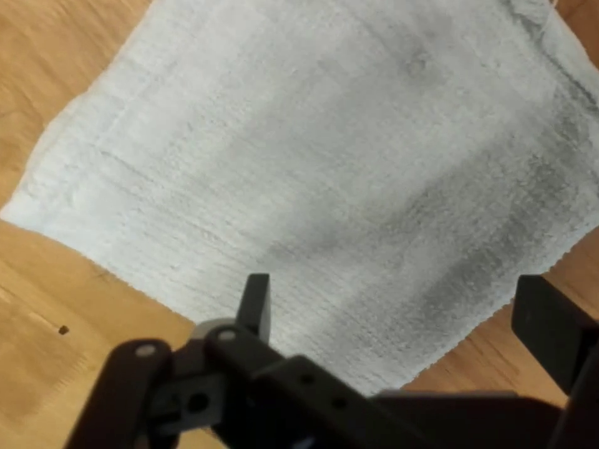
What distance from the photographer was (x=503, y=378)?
9.70 inches

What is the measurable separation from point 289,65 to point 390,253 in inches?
3.74

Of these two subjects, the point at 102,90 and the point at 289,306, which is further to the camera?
the point at 289,306

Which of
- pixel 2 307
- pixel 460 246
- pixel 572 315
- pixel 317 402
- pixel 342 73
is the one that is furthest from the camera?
pixel 2 307

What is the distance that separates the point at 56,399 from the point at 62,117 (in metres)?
0.160

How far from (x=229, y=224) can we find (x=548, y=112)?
14.6cm

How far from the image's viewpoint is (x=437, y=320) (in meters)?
0.225

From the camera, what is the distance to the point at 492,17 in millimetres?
179

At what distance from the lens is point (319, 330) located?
0.230 metres

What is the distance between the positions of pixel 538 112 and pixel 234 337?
159 mm

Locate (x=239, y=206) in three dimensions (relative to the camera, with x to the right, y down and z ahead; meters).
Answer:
(-0.027, -0.008, 0.209)

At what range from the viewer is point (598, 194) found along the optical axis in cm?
20.1

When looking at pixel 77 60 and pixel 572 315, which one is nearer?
pixel 572 315

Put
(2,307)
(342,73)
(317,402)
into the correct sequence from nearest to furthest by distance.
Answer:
(317,402) < (342,73) < (2,307)

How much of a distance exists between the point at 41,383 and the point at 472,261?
23.7cm

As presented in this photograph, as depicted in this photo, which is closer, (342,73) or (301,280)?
(342,73)

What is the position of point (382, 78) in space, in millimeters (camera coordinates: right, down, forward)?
(34, -60, 187)

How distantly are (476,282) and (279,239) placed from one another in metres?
0.096

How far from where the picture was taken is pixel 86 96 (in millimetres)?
189

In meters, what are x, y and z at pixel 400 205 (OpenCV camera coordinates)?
(0.046, -0.009, 0.206)

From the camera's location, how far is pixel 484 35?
18.1cm

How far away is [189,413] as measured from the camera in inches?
4.46

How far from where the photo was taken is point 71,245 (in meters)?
0.212
